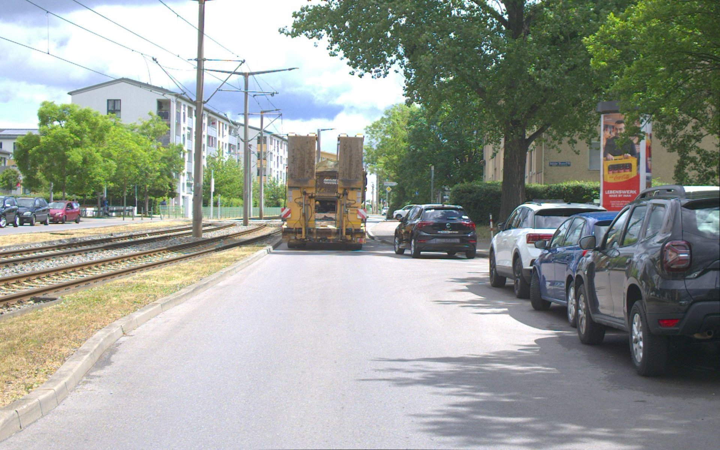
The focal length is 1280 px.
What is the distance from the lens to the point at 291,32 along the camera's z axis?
146 ft

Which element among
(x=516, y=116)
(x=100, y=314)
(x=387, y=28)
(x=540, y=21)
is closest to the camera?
(x=100, y=314)

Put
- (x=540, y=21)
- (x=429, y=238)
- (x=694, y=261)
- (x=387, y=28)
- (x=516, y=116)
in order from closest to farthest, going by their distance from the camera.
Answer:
(x=694, y=261), (x=429, y=238), (x=387, y=28), (x=516, y=116), (x=540, y=21)

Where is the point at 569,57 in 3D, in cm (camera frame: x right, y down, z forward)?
(711, -544, 4307)

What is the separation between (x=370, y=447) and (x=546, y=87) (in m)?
40.7

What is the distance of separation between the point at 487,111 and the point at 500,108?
1.77 meters

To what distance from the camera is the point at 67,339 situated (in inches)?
528

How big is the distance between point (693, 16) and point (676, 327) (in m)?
14.3

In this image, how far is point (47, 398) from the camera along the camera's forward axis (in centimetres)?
935

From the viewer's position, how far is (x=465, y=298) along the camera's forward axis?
2070cm

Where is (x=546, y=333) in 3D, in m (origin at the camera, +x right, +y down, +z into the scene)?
(2.28, 1.36, 15.49)

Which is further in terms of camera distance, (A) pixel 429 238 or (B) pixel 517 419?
(A) pixel 429 238

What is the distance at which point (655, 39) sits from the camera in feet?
83.1

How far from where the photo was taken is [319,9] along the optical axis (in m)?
43.8

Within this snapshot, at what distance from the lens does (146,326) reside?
15.5m

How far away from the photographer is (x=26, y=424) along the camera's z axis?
856cm

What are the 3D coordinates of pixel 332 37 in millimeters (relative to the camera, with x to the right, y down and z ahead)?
(-863, -6275, 44346)

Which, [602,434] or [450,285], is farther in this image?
[450,285]

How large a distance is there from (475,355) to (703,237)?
10.3ft

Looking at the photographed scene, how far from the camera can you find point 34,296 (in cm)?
2021

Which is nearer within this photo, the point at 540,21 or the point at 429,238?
the point at 429,238

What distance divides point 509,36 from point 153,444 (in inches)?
1387

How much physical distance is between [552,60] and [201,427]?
111 feet
